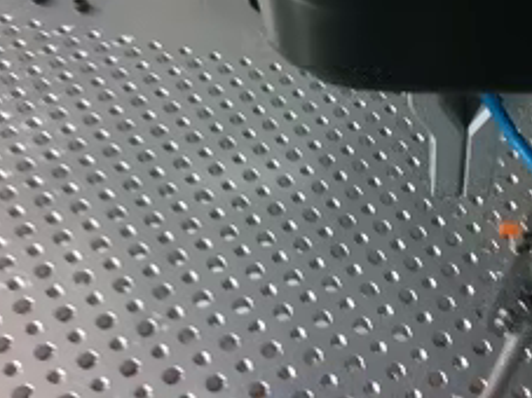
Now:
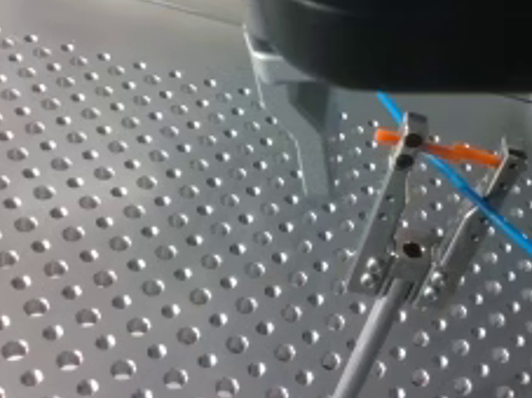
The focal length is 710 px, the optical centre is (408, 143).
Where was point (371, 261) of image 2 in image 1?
[502, 311]
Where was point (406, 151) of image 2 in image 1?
[525, 242]
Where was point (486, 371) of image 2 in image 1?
out of view
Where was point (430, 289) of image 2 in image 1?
out of view
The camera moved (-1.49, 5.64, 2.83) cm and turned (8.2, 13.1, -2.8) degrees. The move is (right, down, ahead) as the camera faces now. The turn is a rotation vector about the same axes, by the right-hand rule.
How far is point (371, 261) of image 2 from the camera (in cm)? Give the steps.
Same point in image 1: (502, 311)
Lens distortion: small
Without the rotation = (502, 311) rotated by (-8.2, -13.1, 2.8) degrees = (328, 423)
Parallax in y = 423 − 261 = 162 px
Pixels from centre = 423 − 143 = 280 px
Depth = (focal length × move down − pixels from centre × move ahead) ÷ parallax = (710 × 5.64 − 280 × 2.83) ÷ 162 = (4004.4 − 792.4) ÷ 162 = 3212 ÷ 162 = 19.8 cm
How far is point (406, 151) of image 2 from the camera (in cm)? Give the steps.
Same point in image 1: (525, 242)
Lens distortion: small
Without the rotation = (525, 242) rotated by (-8.2, -13.1, 2.8) degrees = (355, 349)
Parallax in y = 349 − 151 = 198 px
Pixels from centre = 349 − 143 = 206 px
Depth = (focal length × move down − pixels from centre × move ahead) ÷ parallax = (710 × 5.64 − 206 × 2.83) ÷ 198 = (4004.4 − 582.98) ÷ 198 = 3421.42 ÷ 198 = 17.3 cm
